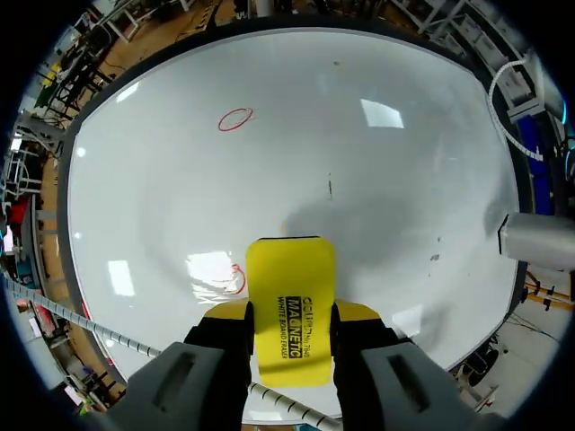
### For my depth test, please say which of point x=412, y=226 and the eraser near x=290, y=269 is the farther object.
It would be point x=412, y=226.

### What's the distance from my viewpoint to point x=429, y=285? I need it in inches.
That's 6.5 inches.

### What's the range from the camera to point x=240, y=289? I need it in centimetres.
16.3 centimetres, roughly.

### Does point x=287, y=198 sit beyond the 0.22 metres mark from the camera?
No

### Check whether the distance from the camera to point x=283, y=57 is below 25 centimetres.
Yes

